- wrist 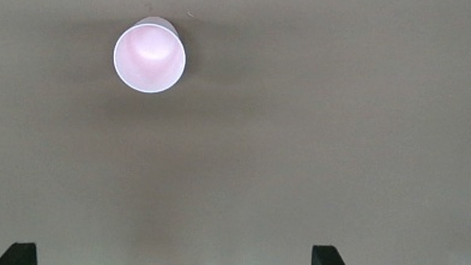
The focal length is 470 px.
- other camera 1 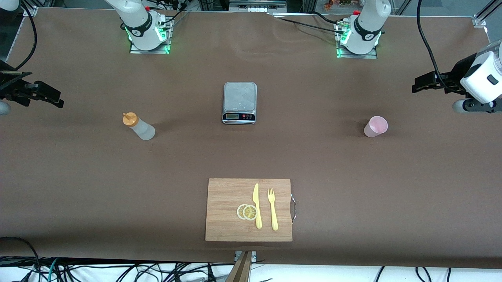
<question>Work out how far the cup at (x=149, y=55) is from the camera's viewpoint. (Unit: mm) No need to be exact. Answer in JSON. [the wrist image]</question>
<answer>{"result_mm": 549}</answer>
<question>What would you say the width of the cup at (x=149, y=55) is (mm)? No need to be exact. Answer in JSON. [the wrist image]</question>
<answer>{"result_mm": 80}</answer>
